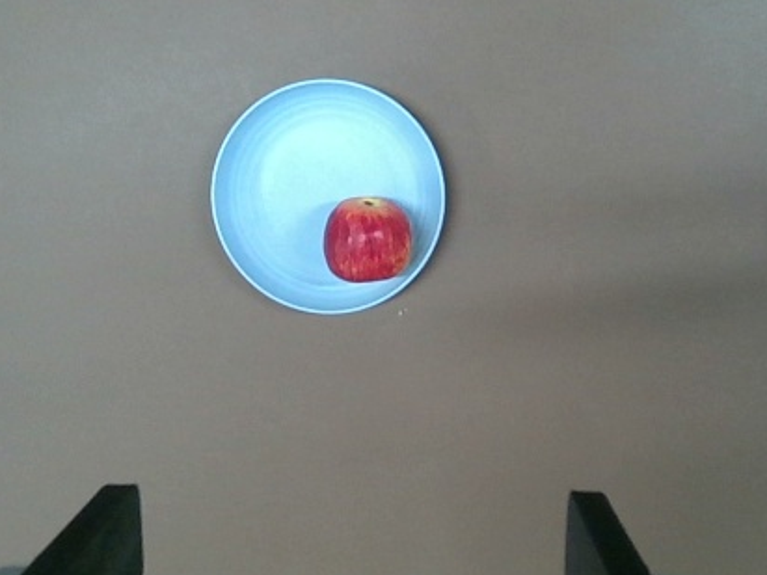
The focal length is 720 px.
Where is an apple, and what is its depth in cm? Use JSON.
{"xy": [367, 240], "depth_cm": 57.2}
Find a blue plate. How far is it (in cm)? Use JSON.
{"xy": [285, 179], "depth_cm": 62.8}
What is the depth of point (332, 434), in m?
0.671
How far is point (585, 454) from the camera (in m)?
0.661
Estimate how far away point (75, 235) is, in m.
0.652
